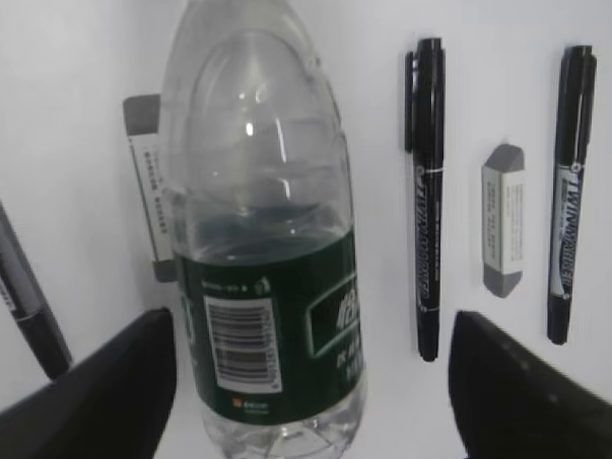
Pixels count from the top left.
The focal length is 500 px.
How far does the camera sit from the surface at (99, 188), in inches?
Approx. 6.9 in

The surface at (457, 400) or the surface at (462, 4), which one's closer?
The surface at (457, 400)

How far is the surface at (384, 49) from the surface at (70, 379), in inches?
Approx. 6.1 in

What's the distance between the surface at (457, 400) and the surface at (462, 4), in inches?
Approx. 5.8 in

Which sits in front relative to the camera, the surface at (384, 49) or the surface at (511, 358)?
The surface at (511, 358)

Please report the distance between the lens and the surface at (70, 379). Answer in inches.
Approx. 3.4 in

I want to know how far the surface at (478, 404) is from the camera. Answer in inches.
Approx. 4.1 in

